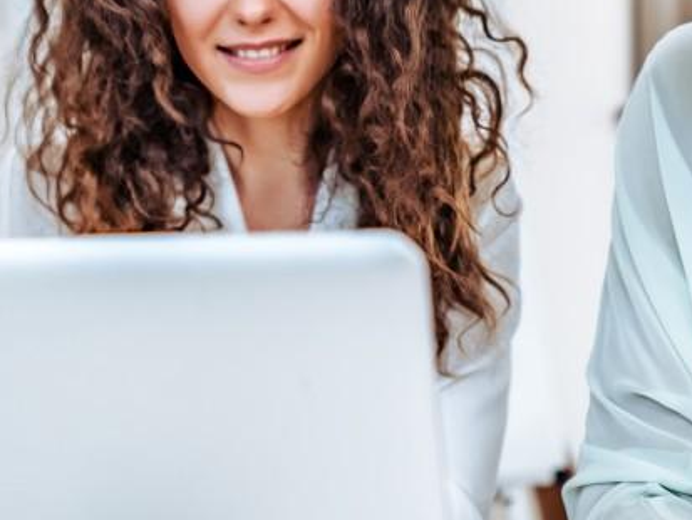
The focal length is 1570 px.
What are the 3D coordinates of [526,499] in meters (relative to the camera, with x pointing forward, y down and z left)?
(3.17, 0.48, -0.37)

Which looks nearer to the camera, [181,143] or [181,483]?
[181,483]

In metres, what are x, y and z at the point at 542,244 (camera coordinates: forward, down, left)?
(3.67, -0.04, -0.46)

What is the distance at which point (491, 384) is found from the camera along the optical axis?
1463mm

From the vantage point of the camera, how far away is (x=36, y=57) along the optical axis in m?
1.90

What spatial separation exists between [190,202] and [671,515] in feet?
2.39

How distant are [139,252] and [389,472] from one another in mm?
126

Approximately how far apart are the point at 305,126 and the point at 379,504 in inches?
44.8

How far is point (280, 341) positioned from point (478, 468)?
82 cm

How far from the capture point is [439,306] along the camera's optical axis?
1.48 meters

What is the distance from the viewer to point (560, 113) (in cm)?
379

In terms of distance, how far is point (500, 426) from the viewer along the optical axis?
146 cm

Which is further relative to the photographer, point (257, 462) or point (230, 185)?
point (230, 185)

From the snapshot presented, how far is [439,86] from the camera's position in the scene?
1.73m

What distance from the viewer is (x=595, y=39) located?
3.91m

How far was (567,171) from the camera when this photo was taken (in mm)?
3784

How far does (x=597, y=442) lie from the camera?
46.6 inches

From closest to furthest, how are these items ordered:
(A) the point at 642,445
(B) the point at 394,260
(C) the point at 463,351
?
1. (B) the point at 394,260
2. (A) the point at 642,445
3. (C) the point at 463,351

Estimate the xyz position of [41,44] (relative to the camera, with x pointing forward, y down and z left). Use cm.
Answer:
(203, -27, 38)

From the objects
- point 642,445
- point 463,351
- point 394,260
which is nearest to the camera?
point 394,260

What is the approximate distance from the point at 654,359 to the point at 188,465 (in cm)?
66

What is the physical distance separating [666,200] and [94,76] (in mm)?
678
